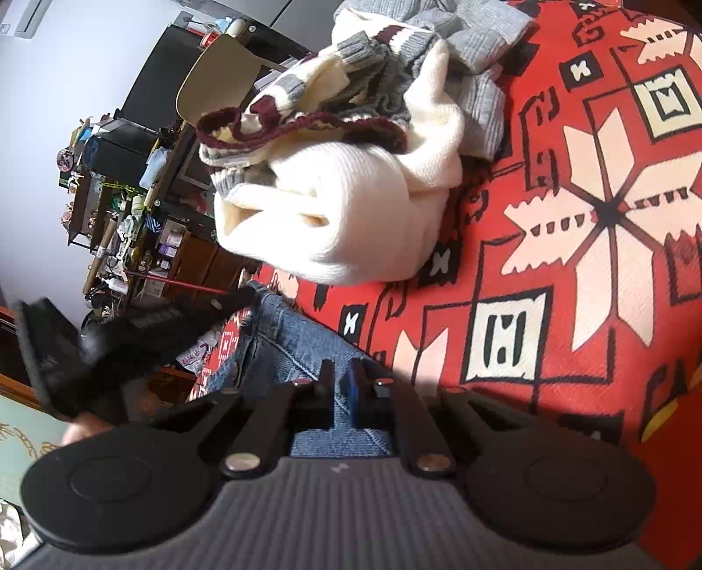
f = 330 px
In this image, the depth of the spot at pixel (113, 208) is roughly 1.676 metres.
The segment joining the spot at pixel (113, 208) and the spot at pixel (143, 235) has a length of 0.403 metres.
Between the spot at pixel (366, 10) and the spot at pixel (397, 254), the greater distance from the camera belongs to the spot at pixel (366, 10).
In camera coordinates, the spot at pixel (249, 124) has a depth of 0.132 metres.
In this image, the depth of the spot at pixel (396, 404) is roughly 0.087 metres.
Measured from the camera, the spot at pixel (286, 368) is 0.214 metres away.
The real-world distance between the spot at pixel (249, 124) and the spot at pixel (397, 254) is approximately 0.089 metres.
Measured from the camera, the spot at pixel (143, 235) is 1.594 metres away.
